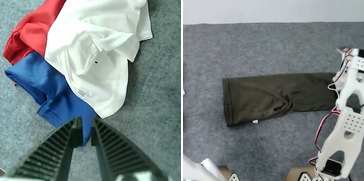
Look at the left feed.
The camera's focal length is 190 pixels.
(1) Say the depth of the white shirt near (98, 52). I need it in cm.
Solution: 23.7 cm
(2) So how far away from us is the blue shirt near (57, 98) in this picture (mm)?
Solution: 309 mm
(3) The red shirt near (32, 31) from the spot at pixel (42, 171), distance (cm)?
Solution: 24.6 cm
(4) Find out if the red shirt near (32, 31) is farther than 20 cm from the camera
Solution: Yes
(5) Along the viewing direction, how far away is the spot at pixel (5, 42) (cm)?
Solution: 37.8 cm
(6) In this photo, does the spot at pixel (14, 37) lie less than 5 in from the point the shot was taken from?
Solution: No
